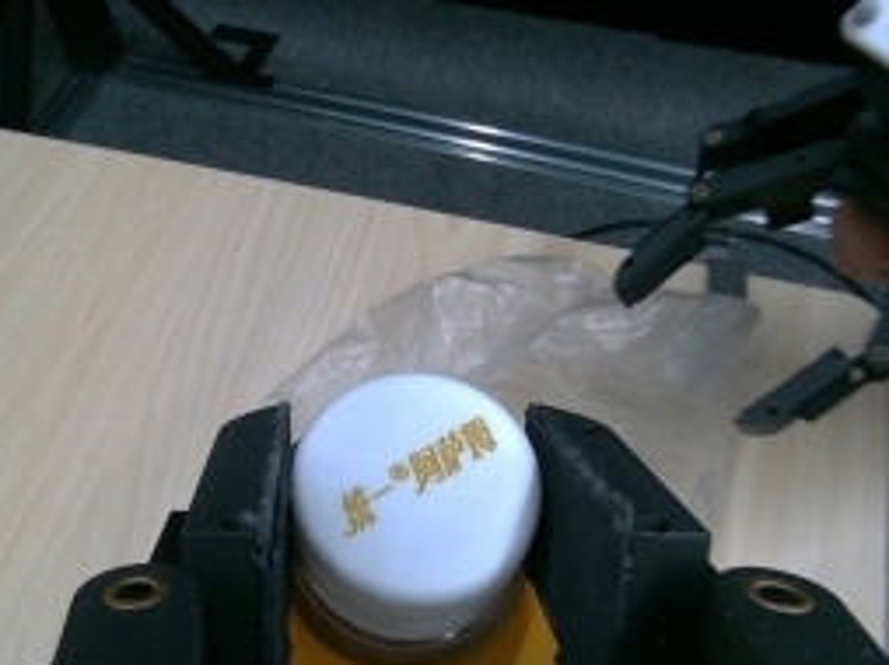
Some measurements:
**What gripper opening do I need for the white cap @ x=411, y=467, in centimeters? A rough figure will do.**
3

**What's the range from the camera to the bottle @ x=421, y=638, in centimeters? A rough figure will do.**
9

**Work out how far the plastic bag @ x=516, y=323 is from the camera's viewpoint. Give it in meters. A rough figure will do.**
0.35

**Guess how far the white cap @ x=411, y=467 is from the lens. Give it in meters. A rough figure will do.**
0.09

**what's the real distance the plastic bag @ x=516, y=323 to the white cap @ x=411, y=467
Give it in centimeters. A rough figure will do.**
27

